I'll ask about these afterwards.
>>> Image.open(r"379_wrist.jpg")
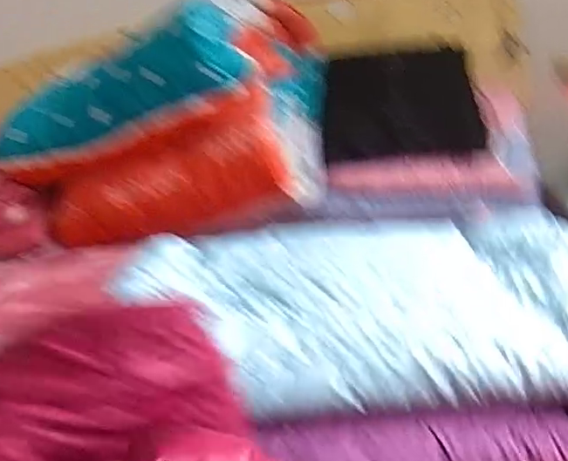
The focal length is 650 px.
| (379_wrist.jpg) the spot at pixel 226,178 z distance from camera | 1.2 meters. |
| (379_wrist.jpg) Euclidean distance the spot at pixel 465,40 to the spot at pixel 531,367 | 1.2 meters. |
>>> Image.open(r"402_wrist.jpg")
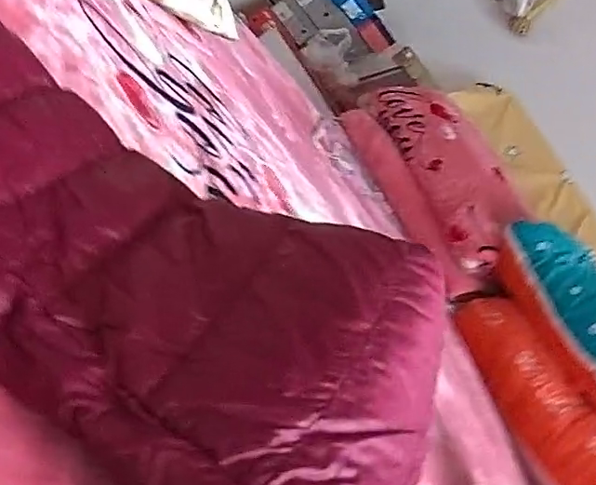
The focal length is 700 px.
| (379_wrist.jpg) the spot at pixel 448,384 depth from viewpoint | 0.4 meters. |
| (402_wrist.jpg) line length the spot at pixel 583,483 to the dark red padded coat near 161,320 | 1.3 meters. |
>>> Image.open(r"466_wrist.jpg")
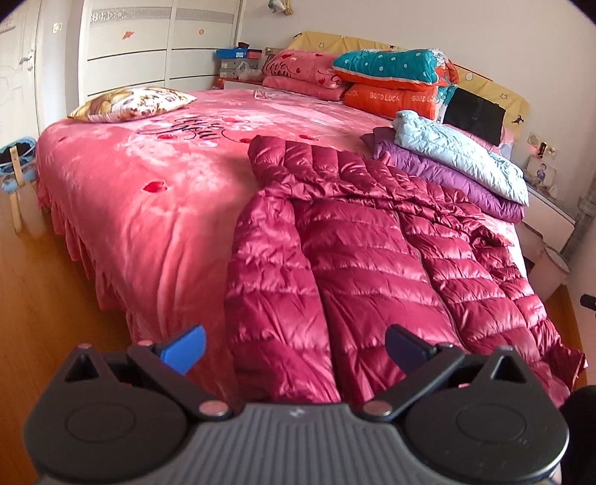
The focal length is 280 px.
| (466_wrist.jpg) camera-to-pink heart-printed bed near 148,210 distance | 0.3 meters. |
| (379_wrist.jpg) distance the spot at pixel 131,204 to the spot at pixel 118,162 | 0.1 meters. |
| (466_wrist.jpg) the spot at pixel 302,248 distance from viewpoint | 0.3 meters. |
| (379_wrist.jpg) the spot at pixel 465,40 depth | 1.5 meters. |
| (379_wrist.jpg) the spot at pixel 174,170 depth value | 1.2 meters. |
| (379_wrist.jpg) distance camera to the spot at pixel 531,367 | 0.4 meters. |
